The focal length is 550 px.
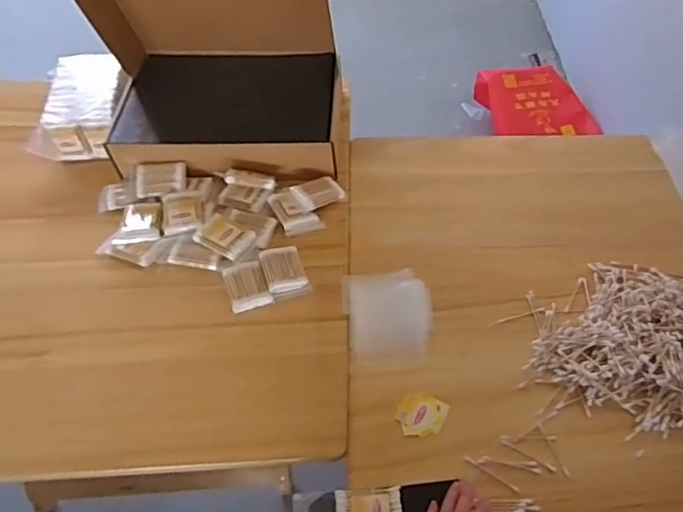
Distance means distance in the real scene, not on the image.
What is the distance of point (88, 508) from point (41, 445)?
45.1 centimetres

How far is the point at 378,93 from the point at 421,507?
1.47 meters

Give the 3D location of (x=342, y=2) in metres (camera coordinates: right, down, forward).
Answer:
(0.010, -0.950, 2.086)

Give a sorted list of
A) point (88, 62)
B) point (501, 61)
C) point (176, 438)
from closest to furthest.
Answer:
point (176, 438) < point (88, 62) < point (501, 61)

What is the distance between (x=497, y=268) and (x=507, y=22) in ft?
4.79

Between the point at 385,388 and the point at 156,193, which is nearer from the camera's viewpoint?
the point at 385,388

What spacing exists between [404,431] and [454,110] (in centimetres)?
132.7

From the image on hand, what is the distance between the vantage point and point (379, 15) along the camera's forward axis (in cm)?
202.6

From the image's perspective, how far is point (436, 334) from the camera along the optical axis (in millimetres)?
754

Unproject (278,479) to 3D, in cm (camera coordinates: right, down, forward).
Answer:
(-11.7, 43.1, 107.9)

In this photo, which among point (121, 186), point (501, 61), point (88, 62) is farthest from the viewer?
point (501, 61)

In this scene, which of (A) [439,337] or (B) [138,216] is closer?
(A) [439,337]

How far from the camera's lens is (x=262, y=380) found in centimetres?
72.0

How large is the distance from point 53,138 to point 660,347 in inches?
38.32

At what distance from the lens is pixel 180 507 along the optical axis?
43.18 inches

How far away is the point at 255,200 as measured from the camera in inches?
35.59

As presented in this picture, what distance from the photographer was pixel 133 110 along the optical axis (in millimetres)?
943

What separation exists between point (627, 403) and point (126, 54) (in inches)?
36.86

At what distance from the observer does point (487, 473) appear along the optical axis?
63.0 cm

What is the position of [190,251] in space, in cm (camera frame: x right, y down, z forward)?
(-21.7, -0.6, 84.3)

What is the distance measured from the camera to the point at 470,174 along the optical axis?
1004 millimetres

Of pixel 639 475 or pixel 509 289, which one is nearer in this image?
pixel 639 475

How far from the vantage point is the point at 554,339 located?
72.4 centimetres
